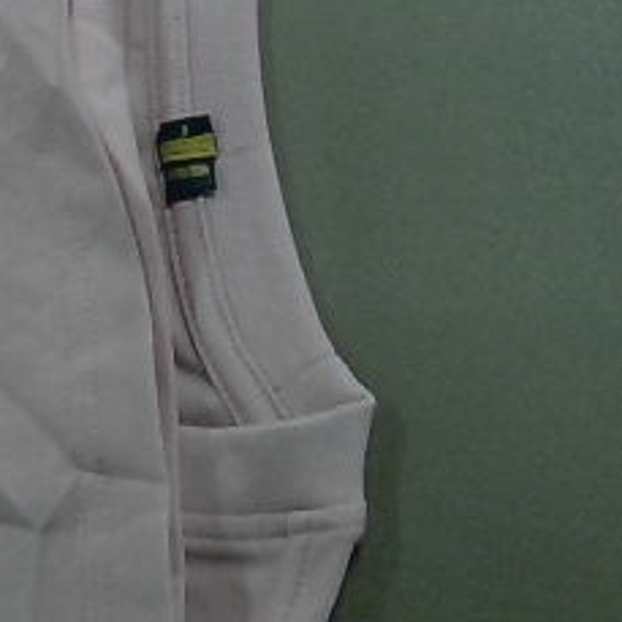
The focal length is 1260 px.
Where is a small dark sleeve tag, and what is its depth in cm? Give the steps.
Location: (188, 145)
Edge pixels: (181, 121), (196, 195)
Apparent size = √((196 − 181)² + (195 − 121)²) = 76 px
True size ≈ 1.7 cm
Distance from the camera = focal length × true size ÷ apparent size = 1260 × 1.7 ÷ 76 = 28.2 cm
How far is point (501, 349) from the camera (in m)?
0.235
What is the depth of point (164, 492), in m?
0.237
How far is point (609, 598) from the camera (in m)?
0.216
